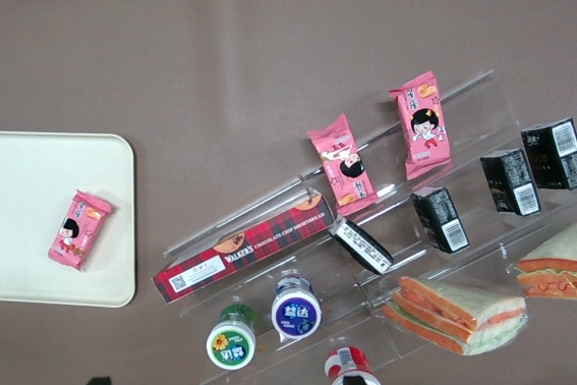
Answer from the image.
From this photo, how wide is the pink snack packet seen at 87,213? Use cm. 5 centimeters
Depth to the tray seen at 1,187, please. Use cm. 61 centimeters
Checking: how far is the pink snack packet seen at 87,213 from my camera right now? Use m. 0.57 meters
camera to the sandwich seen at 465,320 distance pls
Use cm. 34 centimeters
